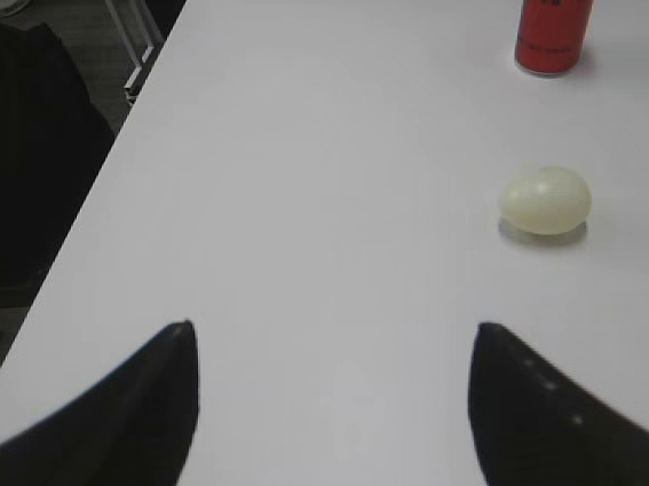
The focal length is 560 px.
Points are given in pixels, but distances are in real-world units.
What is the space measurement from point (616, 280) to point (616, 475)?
0.32 m

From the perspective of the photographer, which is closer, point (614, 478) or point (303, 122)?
point (614, 478)

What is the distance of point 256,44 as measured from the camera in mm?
540

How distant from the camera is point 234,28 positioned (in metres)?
0.56

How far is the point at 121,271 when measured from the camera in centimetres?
39.3

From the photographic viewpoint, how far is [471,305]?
35.5 cm

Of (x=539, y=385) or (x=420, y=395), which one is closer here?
(x=539, y=385)

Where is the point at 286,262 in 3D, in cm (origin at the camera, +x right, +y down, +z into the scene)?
(-2.6, 1.3, 38.6)

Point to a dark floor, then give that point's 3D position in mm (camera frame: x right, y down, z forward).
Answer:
(79,37), at (-860, -724, 1951)

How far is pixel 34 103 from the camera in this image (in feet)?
2.21

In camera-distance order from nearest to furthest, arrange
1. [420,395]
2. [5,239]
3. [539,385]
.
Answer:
1. [539,385]
2. [420,395]
3. [5,239]

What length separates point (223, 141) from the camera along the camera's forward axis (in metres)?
0.46

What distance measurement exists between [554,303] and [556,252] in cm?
3.9

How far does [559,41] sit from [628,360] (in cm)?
25.4

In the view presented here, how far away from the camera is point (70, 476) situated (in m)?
0.07

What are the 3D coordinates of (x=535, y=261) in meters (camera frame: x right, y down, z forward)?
(0.137, 0.012, 0.369)

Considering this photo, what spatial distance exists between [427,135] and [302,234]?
0.437 ft

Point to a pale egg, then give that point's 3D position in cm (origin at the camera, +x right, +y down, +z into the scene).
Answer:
[544, 201], at (13.5, -2.6, 34.8)

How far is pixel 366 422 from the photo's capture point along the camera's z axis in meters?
0.32
